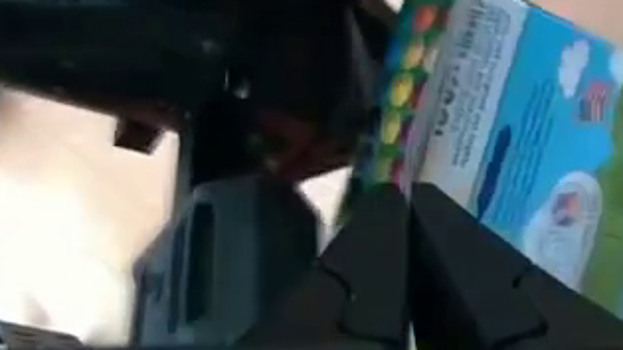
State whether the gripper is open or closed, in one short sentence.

The gripper looks closed, with its black fingers together.

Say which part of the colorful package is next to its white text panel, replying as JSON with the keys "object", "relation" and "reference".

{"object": "strip of colorful round shapes", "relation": "next to", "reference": "white text panel"}

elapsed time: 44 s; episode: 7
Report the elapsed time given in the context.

44 s

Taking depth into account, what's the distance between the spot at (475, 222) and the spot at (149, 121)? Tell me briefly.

About 9.0 centimeters, straight-line.

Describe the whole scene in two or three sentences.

A blurry, tilted close-up shows black gripper parts at the bottom and dark machinery at the upper left. On the right is a colorful printed package with blue and green areas, a white text panel and a strip of red, yellow and green round shapes. A gray, rounded object sits at the lower left against a pale, bright background.

